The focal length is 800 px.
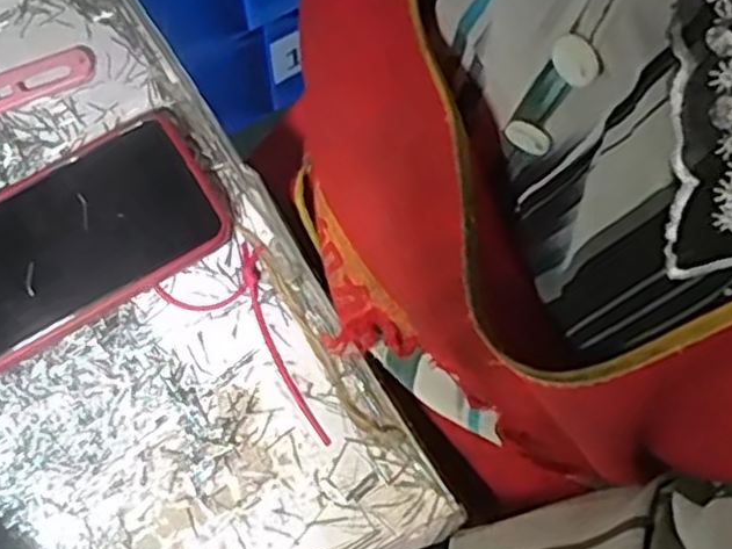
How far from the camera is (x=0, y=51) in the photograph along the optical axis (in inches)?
15.81

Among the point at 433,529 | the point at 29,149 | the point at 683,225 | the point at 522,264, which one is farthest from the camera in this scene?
the point at 29,149

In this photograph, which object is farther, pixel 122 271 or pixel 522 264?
pixel 122 271

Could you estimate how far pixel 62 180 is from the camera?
0.362 m

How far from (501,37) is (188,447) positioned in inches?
8.85

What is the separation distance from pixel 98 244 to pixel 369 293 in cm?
13.3

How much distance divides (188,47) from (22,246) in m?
0.568

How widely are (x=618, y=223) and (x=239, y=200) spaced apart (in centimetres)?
22.3

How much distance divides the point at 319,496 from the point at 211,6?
2.093 ft

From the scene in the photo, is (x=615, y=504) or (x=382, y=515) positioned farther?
(x=382, y=515)

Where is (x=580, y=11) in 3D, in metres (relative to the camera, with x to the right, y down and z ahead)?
(0.046, -0.058, 0.187)

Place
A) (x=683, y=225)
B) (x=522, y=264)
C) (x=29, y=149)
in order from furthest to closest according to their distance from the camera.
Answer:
(x=29, y=149) > (x=522, y=264) > (x=683, y=225)

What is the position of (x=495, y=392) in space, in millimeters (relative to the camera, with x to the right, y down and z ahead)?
(47, 44, 306)

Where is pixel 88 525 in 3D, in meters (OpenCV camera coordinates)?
(-0.121, 0.110, 0.334)

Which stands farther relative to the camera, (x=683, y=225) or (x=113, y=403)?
(x=113, y=403)

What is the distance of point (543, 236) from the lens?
0.243 metres

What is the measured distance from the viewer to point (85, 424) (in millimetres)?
345

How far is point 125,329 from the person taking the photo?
0.361 metres

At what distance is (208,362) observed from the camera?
36.1 cm

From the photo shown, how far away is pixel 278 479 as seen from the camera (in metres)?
0.346

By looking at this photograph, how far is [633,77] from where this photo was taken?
184 millimetres

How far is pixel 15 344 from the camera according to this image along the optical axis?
1.123ft
